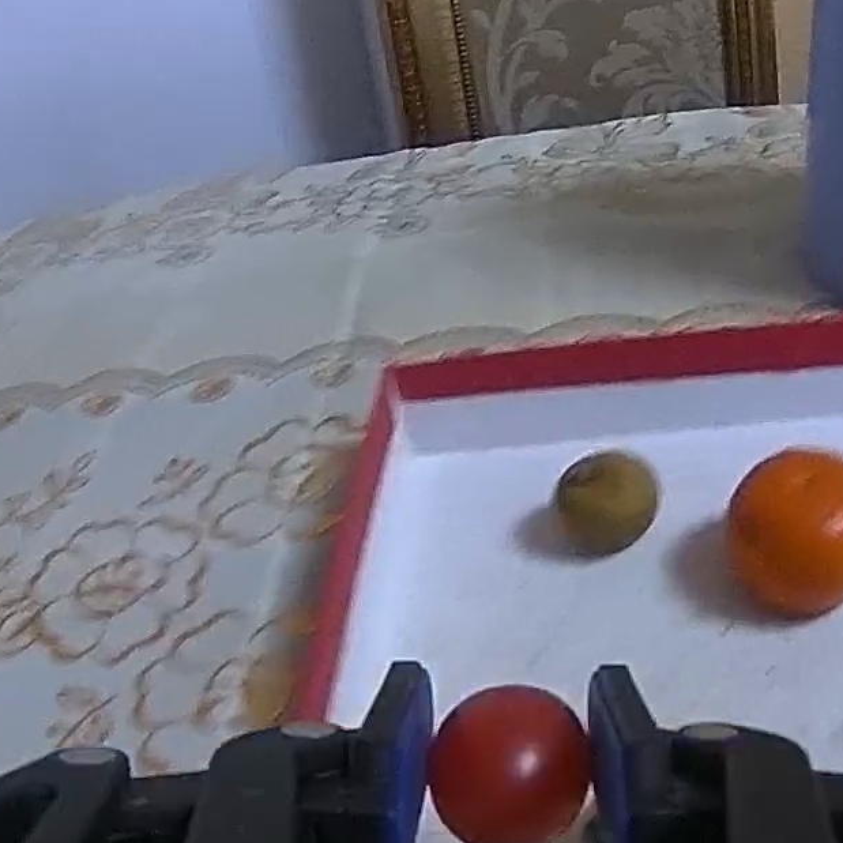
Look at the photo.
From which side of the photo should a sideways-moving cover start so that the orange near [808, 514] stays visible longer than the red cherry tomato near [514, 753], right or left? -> left
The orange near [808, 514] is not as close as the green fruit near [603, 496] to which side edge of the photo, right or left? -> left
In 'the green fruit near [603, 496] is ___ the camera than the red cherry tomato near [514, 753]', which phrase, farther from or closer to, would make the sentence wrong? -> closer to
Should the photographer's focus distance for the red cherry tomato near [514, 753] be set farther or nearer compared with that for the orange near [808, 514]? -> nearer
